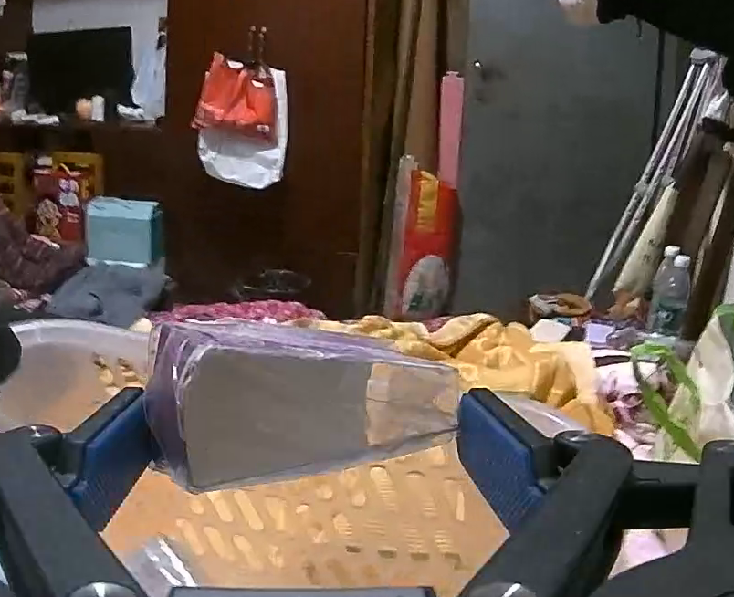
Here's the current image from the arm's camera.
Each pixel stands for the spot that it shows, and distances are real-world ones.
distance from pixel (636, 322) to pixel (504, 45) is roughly 1.4 m
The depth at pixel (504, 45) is 2.4 m.
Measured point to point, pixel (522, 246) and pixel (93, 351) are 2.5 m apart.
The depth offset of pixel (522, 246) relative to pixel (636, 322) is 1.1 m.
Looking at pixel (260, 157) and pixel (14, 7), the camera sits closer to pixel (260, 157).
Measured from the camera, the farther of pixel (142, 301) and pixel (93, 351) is pixel (142, 301).
